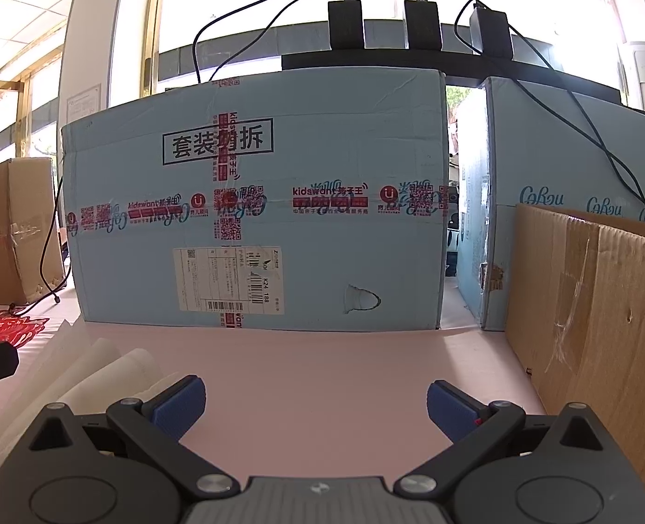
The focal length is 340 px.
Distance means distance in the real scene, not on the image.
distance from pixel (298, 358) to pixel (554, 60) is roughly 418 cm
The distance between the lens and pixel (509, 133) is 31 cm.
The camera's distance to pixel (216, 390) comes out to 26 cm.
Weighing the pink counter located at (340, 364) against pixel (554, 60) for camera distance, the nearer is the pink counter located at (340, 364).
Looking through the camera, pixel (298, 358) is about 31 cm away.
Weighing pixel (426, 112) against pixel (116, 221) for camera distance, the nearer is pixel (426, 112).
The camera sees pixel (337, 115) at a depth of 33 cm.
